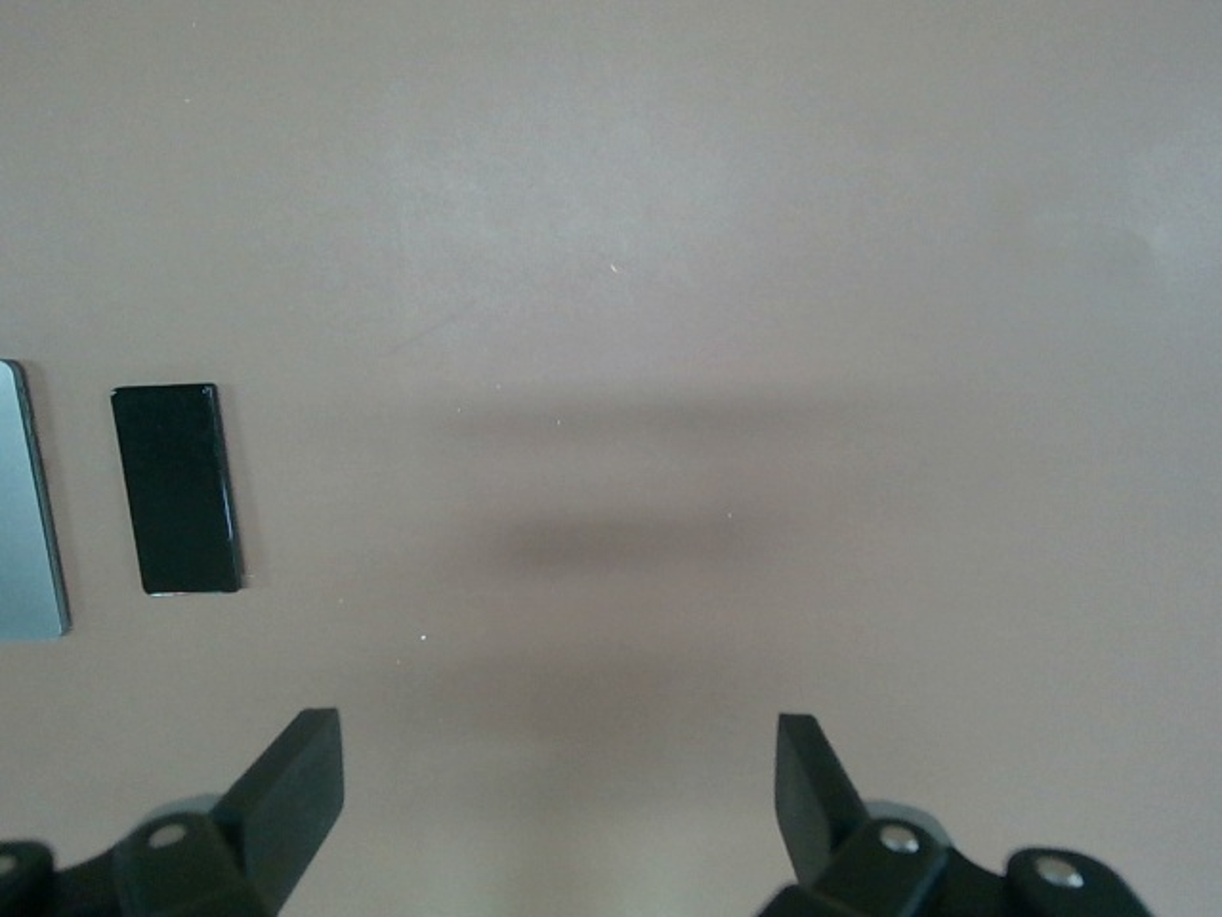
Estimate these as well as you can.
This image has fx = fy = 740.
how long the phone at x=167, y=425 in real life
15.6 cm

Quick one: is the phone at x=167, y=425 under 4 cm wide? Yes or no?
no

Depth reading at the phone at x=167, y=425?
53.2 cm

